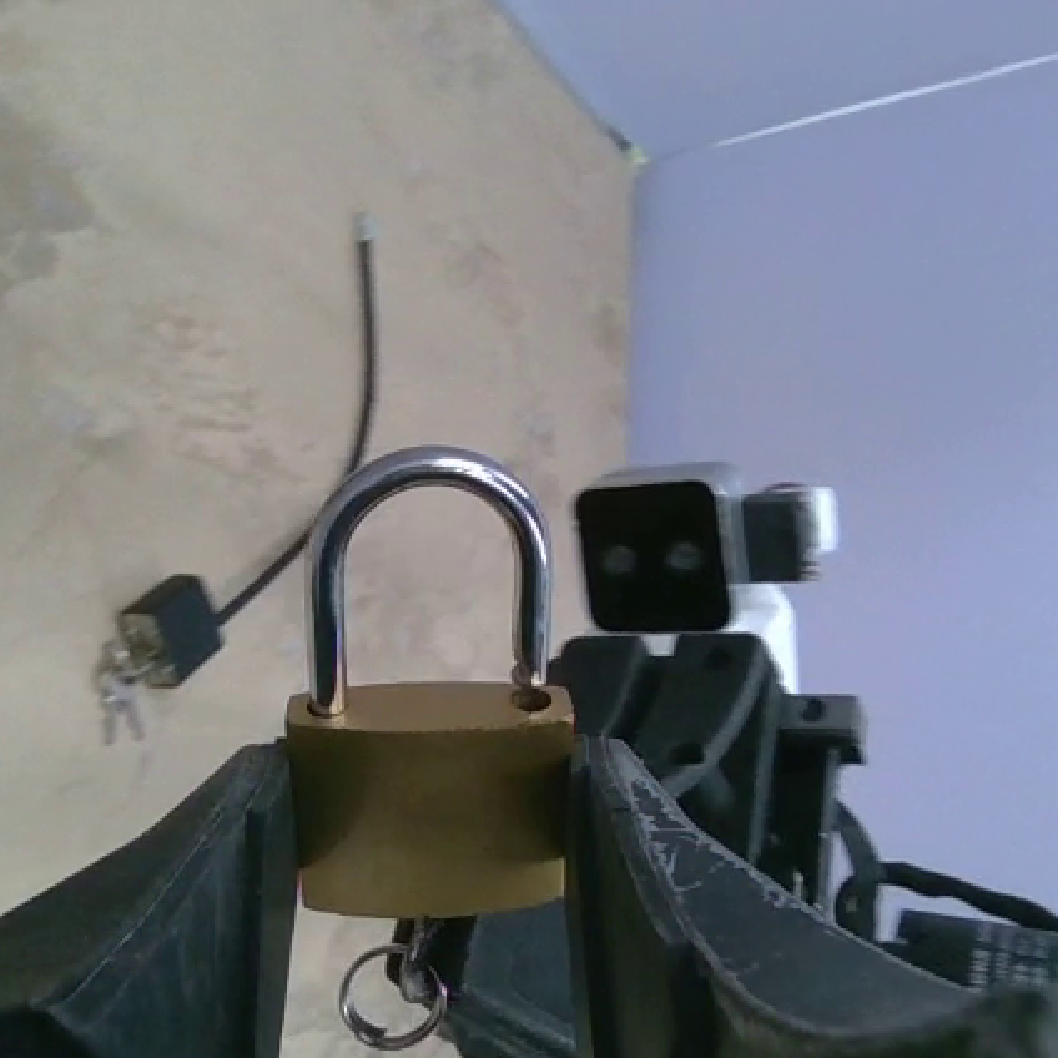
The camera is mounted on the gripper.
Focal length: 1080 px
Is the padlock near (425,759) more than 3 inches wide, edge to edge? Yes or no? No.
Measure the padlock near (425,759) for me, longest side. Approximately 2.3 inches.
